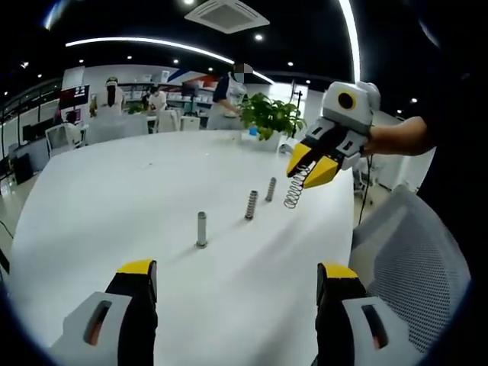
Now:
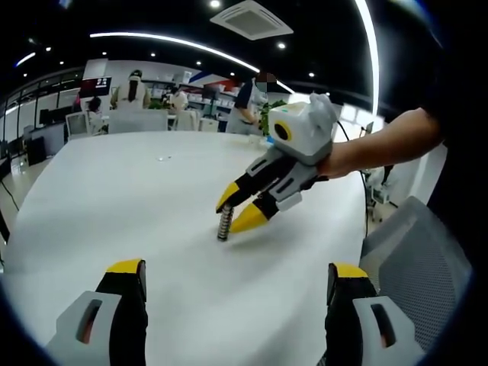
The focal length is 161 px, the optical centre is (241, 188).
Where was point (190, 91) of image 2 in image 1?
[169, 90]
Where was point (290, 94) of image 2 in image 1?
[269, 84]
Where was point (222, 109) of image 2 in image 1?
[202, 105]
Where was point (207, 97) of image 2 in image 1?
[187, 94]
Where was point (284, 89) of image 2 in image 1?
[263, 80]
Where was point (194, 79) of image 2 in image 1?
[172, 78]
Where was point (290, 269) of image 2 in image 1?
[280, 269]
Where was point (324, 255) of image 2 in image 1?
[313, 250]
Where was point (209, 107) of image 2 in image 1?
[189, 105]
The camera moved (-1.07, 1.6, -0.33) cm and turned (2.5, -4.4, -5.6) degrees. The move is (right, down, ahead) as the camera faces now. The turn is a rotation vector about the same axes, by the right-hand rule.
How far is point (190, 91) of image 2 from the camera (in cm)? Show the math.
In image 1: (169, 90)
Lens distortion: too large to triangulate
Depth by eye ~ 420.8 cm
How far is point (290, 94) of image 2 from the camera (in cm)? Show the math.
In image 1: (269, 84)
Lens distortion: too large to triangulate
Depth by eye ~ 476.4 cm
